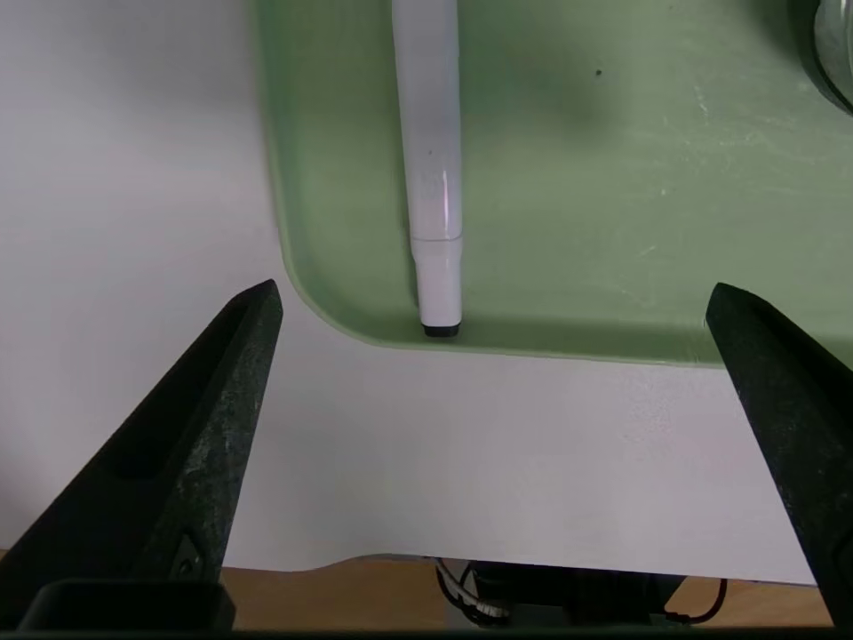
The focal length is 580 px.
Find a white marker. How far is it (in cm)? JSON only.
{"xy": [426, 47], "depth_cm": 14.0}
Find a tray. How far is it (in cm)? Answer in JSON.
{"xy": [672, 174], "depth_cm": 16.4}
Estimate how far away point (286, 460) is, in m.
0.25
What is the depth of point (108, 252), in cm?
19.8
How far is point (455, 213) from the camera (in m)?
0.16
